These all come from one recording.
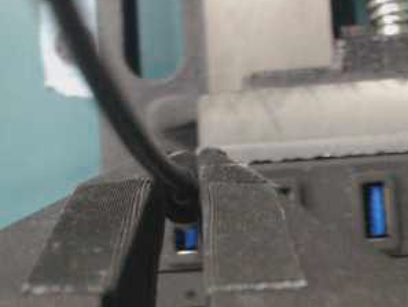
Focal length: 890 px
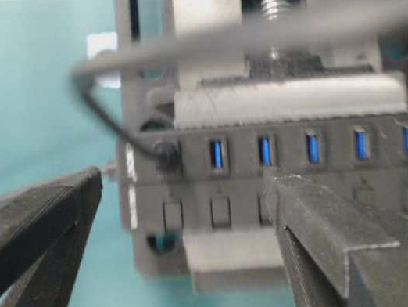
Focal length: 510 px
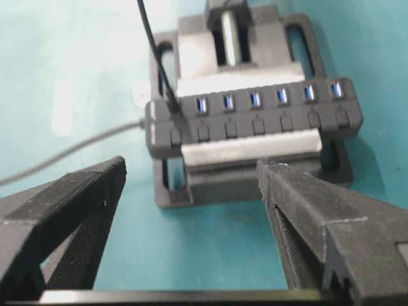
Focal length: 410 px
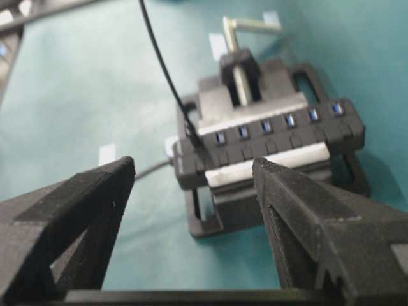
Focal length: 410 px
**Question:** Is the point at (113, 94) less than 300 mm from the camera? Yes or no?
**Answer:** No

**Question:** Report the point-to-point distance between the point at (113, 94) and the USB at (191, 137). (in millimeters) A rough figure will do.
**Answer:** About 227 mm

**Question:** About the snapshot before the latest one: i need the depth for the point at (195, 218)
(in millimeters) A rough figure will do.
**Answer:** About 342 mm

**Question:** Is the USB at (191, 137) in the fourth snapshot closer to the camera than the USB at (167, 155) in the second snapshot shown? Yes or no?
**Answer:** No

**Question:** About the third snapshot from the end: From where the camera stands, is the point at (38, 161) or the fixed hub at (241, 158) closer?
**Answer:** The fixed hub at (241, 158)

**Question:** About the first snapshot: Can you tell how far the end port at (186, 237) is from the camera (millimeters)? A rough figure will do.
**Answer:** About 197 mm

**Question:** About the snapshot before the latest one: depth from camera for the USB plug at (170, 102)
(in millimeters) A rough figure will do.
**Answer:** About 306 mm

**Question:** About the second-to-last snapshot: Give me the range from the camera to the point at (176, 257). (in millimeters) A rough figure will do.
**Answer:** About 329 mm

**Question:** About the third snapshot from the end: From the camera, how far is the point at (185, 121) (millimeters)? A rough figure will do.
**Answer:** About 223 mm

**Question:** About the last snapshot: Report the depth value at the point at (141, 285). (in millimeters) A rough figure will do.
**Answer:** About 364 mm

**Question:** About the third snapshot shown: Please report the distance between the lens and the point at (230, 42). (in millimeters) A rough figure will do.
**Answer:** About 366 mm

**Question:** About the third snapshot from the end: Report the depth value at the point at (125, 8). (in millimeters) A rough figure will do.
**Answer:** About 274 mm

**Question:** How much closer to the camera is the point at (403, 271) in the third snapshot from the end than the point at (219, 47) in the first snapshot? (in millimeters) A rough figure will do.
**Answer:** 151 mm

